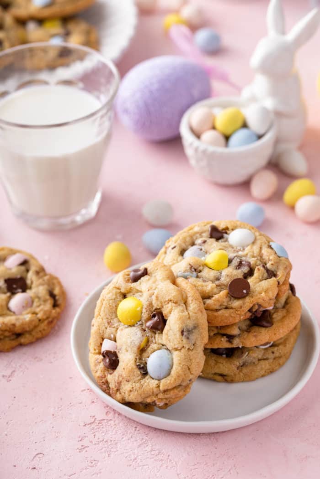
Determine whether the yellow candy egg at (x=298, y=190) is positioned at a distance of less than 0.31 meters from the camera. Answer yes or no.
no
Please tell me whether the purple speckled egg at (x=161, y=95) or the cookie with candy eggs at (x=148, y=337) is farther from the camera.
the purple speckled egg
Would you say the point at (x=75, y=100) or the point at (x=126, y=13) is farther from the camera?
the point at (x=126, y=13)
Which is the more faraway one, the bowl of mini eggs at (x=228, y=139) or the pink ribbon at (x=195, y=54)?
the pink ribbon
